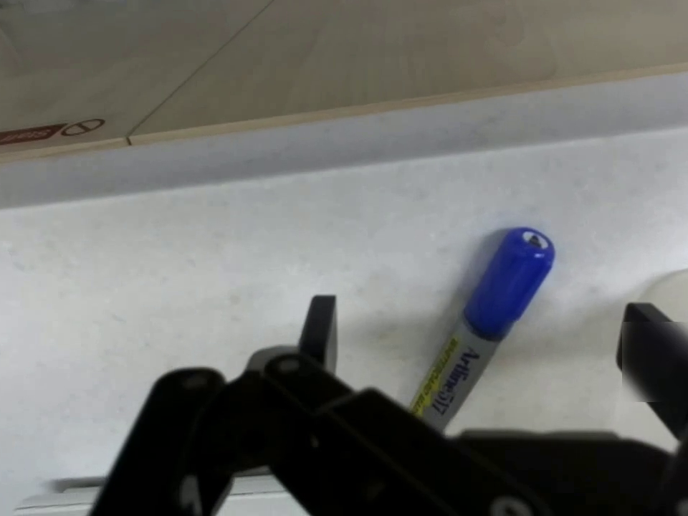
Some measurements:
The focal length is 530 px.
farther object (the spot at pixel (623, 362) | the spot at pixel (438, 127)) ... the spot at pixel (438, 127)
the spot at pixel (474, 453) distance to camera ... 3.1 inches
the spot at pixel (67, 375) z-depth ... 9.3 inches
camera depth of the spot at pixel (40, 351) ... 9.0 inches
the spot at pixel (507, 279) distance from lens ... 6.6 inches
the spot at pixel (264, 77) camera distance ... 12.8 inches
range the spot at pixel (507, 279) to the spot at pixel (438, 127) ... 2.3 inches
